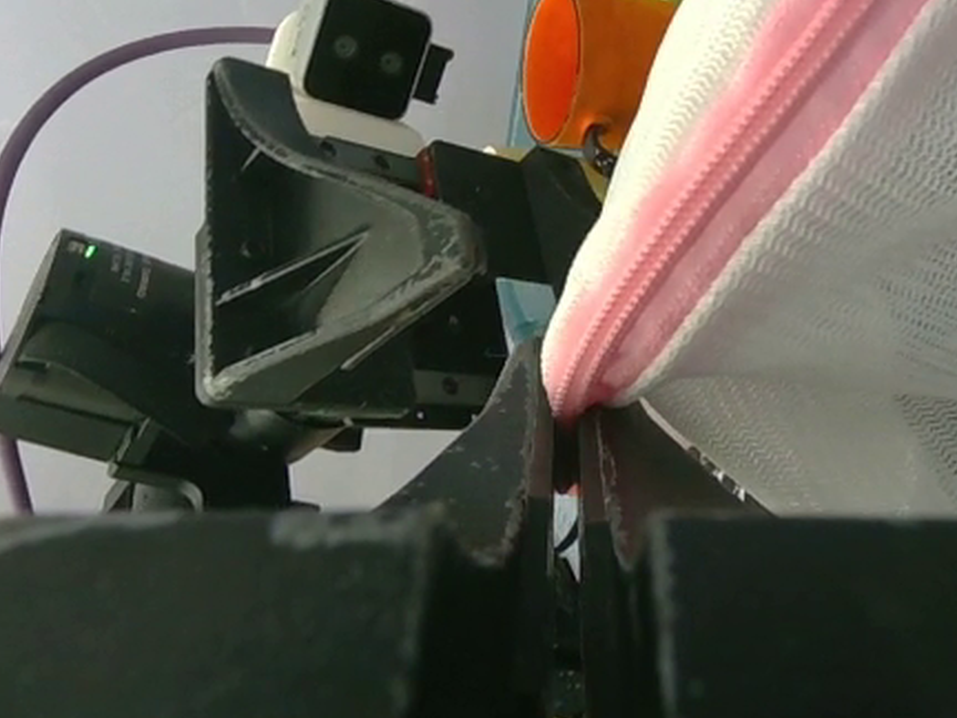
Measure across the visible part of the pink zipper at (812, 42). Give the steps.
True size ~ 1.4 cm
Endpoints: (774, 14), (869, 83)
Size in pixels = sqrt((869 - 774)**2 + (83 - 14)**2) = 117 px
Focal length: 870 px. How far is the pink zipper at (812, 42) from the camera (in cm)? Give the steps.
Distance from the camera = focal length * true size / size in pixels = 870 * 1.4 / 117 = 10.4 cm
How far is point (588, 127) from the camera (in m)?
0.445
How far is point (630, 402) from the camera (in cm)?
11.0
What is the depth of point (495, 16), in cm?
65.9
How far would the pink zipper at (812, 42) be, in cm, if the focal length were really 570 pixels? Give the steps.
Distance from the camera = focal length * true size / size in pixels = 570 * 1.4 / 117 = 6.8 cm
